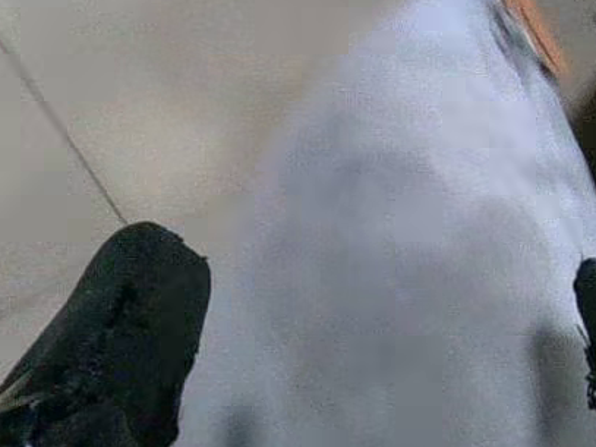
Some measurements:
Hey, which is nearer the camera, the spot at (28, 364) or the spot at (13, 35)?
The spot at (28, 364).
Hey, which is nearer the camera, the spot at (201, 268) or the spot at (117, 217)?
The spot at (201, 268).
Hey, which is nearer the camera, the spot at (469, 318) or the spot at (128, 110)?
The spot at (469, 318).
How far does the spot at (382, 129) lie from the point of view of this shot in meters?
0.18 m.
